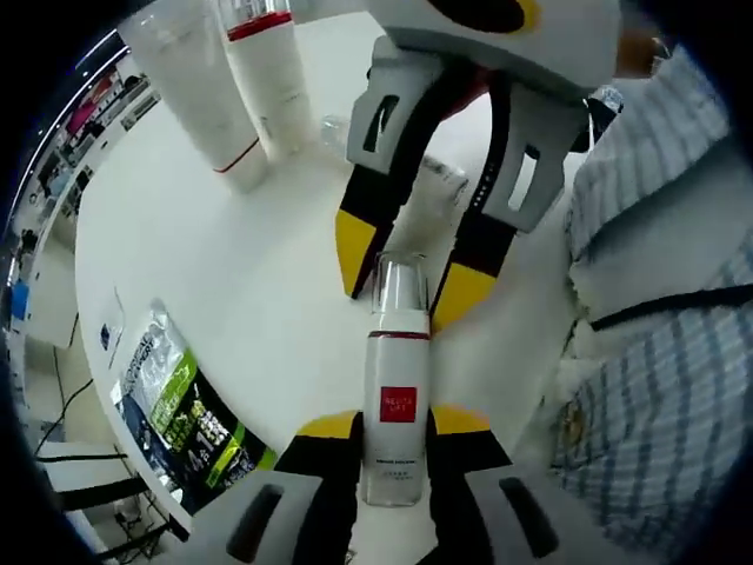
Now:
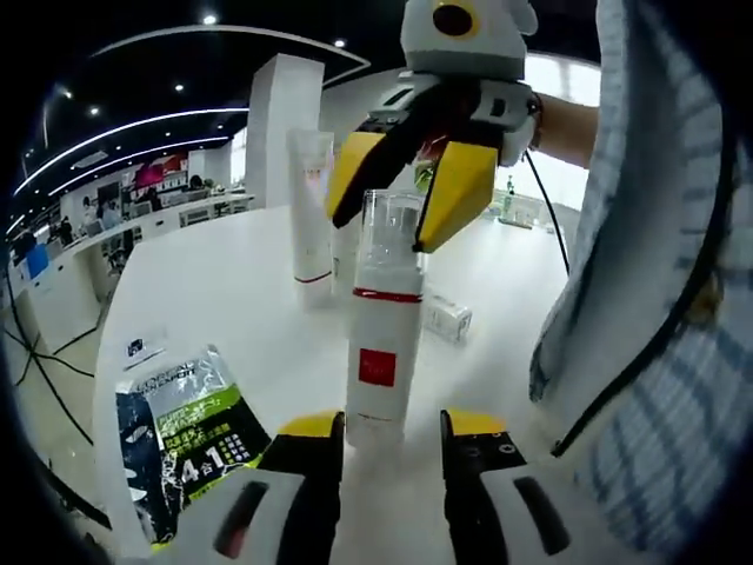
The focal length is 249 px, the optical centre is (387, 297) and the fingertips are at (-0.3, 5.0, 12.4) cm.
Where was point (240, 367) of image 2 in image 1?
[188, 320]
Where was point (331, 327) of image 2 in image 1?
[271, 211]
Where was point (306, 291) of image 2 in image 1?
[232, 176]
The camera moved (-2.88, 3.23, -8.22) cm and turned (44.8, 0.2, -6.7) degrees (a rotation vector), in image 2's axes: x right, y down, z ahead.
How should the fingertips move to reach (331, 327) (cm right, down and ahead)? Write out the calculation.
Match in image 1: (271, 211)
Lens distortion: too large to triangulate
Depth by eye ≈ 23.1 cm
Right of the camera ≈ -5.4 cm
Down from the camera ≈ 2.9 cm
Offset = (right, down, depth) − fingertips = (-5.4, 2.9, 23.1) − (-0.3, 5.0, 12.4) = (-5.1, -2.1, 10.7) cm
Between the fingers? no
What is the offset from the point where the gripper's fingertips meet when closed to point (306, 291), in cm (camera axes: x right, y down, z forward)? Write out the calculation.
Match in image 1: (232, 176)
Lens distortion: too large to triangulate
Depth by eye ≈ 25.2 cm
Right of the camera ≈ -8.6 cm
Down from the camera ≈ -0.6 cm
Offset = (right, down, depth) − fingertips = (-8.6, -0.6, 25.2) − (-0.3, 5.0, 12.4) = (-8.3, -5.6, 12.8) cm
Between the fingers? no
